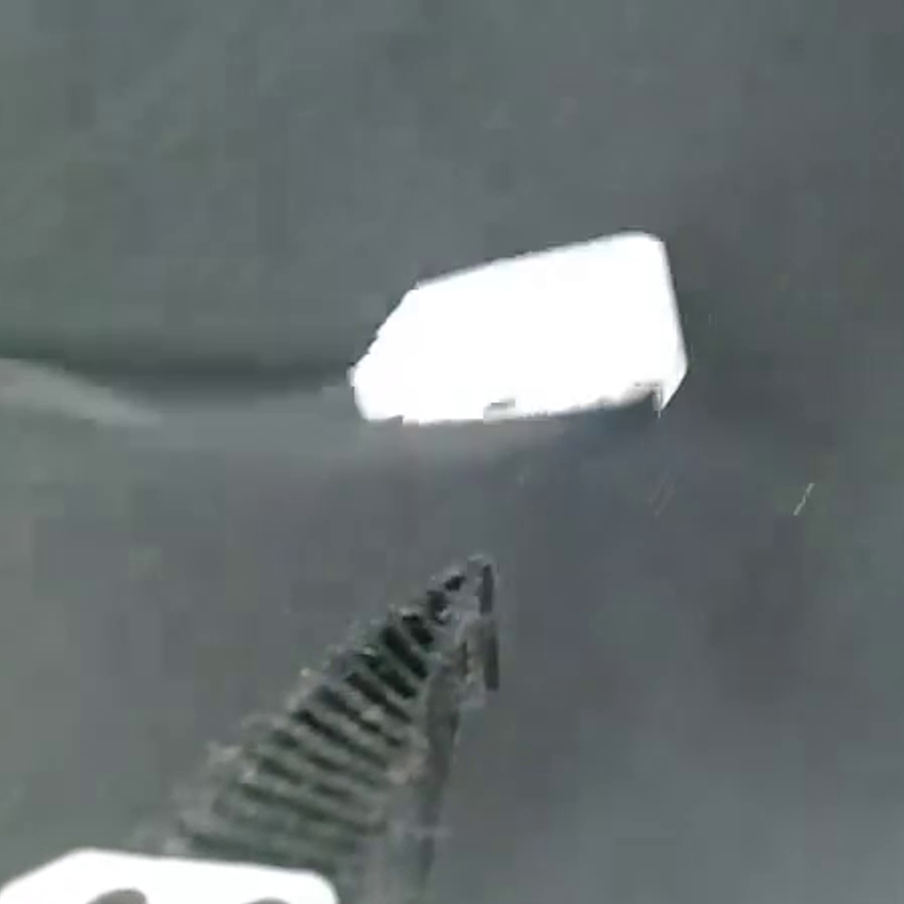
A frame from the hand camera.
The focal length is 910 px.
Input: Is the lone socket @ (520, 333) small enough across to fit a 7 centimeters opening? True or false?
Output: true
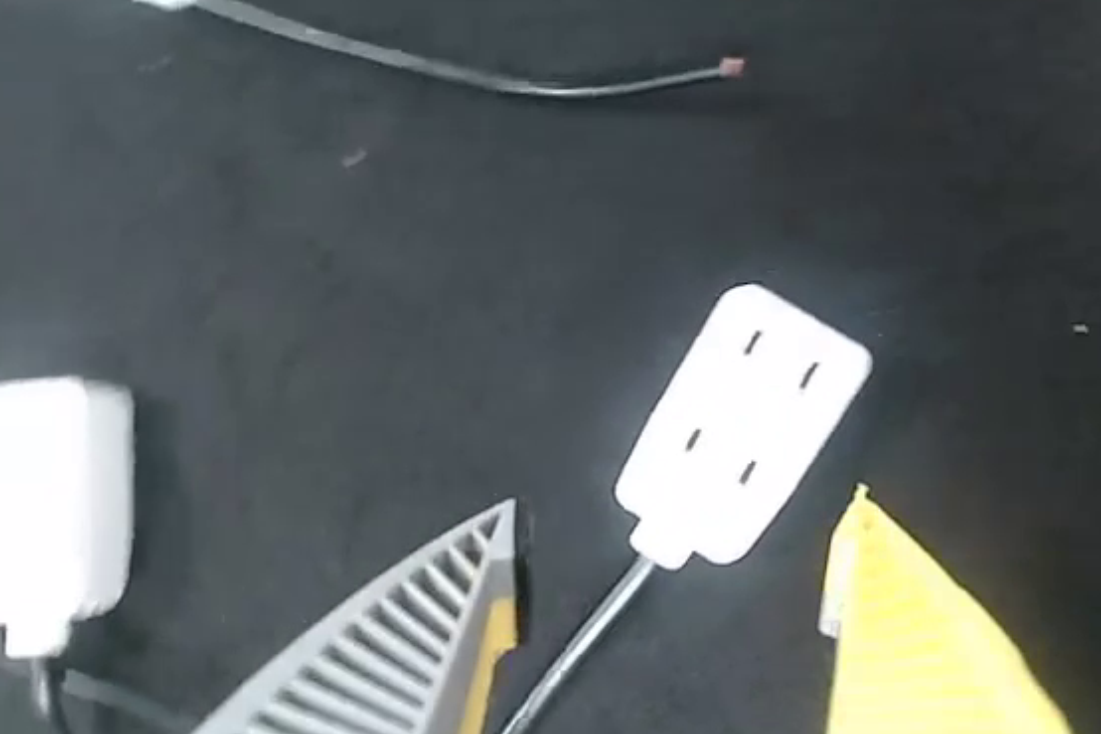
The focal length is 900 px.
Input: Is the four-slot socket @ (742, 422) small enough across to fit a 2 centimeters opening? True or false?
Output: false
